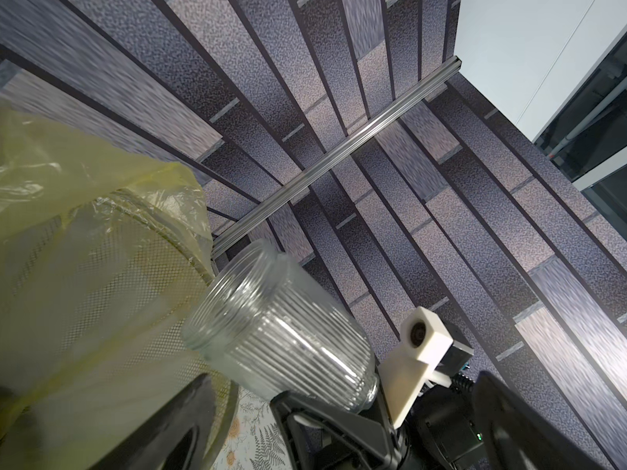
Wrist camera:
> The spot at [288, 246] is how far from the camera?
Looks like 85.3 cm.
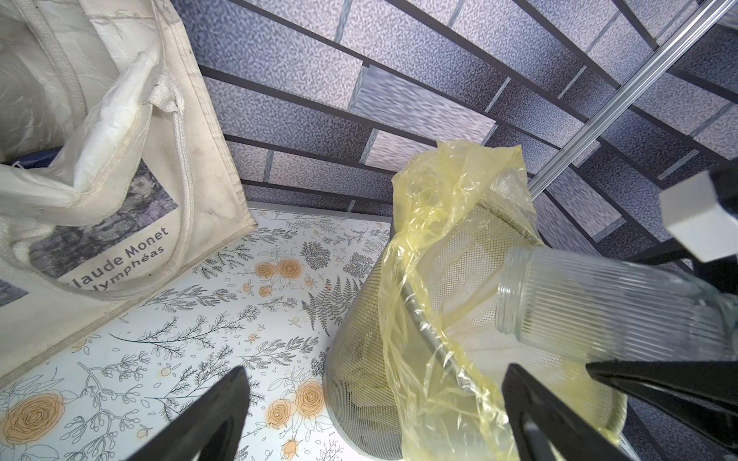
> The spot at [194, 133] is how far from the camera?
Looks like 33.1 cm.
